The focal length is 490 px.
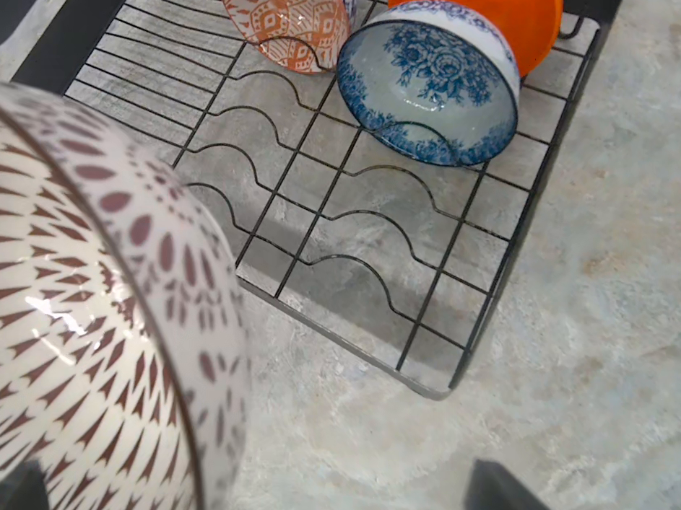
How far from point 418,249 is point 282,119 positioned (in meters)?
0.152

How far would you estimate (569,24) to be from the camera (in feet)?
1.269

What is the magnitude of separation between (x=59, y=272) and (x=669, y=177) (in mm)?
376

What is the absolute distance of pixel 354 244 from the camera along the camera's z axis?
14.43 inches

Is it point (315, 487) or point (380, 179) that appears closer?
point (315, 487)

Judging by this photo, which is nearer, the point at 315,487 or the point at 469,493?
the point at 469,493

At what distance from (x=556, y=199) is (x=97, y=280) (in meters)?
0.317

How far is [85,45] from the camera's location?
41.2 centimetres

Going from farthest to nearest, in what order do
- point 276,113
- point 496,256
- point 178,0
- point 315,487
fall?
point 178,0 → point 276,113 → point 496,256 → point 315,487

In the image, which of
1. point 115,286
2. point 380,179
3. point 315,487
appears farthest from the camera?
point 380,179

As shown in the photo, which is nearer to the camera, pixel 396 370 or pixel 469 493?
pixel 469 493

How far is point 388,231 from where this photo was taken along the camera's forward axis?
0.367 metres

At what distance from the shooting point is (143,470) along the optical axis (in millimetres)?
123

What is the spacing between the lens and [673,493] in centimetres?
31.2

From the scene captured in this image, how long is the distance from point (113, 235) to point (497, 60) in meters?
0.254

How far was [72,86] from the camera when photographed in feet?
1.440

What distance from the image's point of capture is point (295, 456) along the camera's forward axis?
1.087ft

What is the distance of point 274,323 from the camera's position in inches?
14.07

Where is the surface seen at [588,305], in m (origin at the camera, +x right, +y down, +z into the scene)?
(0.152, 0.028, 0.342)

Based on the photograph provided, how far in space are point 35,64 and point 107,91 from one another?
6.8 cm

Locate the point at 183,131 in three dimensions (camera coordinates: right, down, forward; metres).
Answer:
(-0.143, -0.103, 0.411)

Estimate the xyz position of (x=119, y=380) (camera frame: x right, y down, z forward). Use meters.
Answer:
(-0.065, 0.034, 0.136)

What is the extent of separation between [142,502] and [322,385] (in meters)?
0.230
